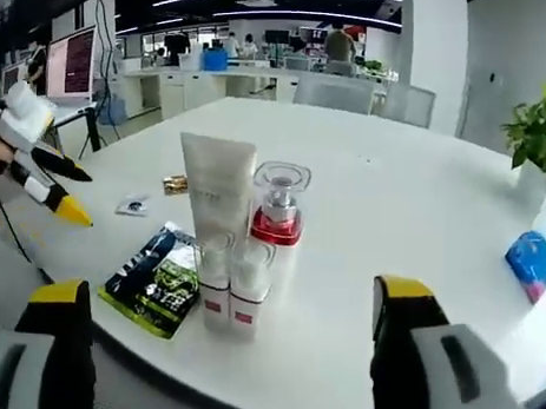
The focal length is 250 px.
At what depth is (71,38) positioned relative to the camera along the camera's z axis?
435mm

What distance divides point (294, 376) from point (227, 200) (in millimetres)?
177

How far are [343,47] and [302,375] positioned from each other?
163.42 inches

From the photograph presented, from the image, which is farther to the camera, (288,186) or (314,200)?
(314,200)

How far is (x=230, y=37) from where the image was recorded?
4.60m

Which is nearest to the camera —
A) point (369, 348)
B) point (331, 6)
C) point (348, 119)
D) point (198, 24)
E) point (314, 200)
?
point (369, 348)

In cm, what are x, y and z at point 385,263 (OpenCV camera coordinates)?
(16.0, 8.6, 32.1)

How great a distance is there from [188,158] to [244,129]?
24.27 inches

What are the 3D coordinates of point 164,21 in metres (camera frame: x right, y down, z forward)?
(-2.375, -4.205, 4.175)

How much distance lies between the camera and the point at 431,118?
1.54m

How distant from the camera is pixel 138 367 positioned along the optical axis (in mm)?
187

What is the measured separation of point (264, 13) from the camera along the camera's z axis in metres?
4.42

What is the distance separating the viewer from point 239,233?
18.2 cm

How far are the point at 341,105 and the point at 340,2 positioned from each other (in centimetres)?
475.7

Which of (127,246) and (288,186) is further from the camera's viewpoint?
(127,246)

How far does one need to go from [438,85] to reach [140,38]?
5.71 m

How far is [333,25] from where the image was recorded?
4.31 meters

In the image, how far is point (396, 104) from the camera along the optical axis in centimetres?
167.2

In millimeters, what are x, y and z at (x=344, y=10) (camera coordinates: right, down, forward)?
(1786, -4074, 4013)

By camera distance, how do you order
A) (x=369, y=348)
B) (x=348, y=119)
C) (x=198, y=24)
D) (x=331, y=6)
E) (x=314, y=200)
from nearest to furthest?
(x=369, y=348) → (x=314, y=200) → (x=348, y=119) → (x=331, y=6) → (x=198, y=24)

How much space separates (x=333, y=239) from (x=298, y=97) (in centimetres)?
111.0

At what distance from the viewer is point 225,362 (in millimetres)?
200
